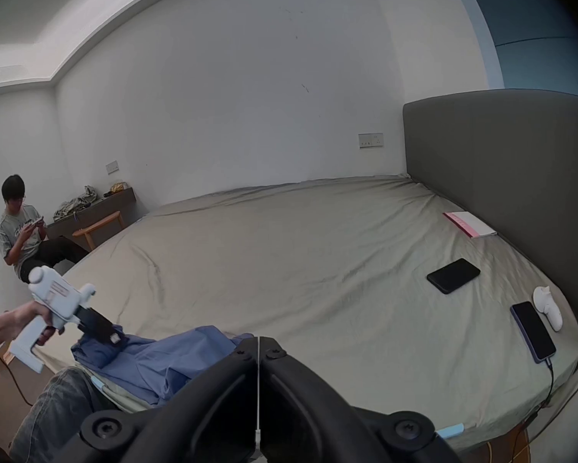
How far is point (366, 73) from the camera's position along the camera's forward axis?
46.23 inches

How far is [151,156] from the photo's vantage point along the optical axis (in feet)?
4.92

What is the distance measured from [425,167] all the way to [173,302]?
4.526ft

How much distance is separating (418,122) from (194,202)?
1570 millimetres

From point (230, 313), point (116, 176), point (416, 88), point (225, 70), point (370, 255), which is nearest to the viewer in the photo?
point (230, 313)

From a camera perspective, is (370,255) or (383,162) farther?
(383,162)

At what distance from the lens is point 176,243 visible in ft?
2.81

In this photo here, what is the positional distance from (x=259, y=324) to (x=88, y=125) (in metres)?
2.47

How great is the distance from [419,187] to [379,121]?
20.73 inches

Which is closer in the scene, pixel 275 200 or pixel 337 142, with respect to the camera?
pixel 275 200

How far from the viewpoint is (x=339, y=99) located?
4.175 ft

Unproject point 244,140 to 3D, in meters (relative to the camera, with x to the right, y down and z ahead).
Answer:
(-0.299, -0.644, 1.433)

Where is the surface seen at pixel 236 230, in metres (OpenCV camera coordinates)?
(-0.218, -0.007, 0.887)

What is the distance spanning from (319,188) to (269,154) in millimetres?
454

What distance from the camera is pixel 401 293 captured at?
0.44 meters

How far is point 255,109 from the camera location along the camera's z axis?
133.8 cm

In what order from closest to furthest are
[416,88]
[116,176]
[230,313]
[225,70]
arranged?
[230,313]
[416,88]
[225,70]
[116,176]

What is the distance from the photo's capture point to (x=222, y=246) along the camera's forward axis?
0.77 meters

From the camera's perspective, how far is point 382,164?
1426mm

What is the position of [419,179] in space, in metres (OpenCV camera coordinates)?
(0.822, -0.328, 1.201)

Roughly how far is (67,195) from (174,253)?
2494 mm

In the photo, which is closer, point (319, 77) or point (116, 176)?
point (319, 77)

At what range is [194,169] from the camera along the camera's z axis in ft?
5.05
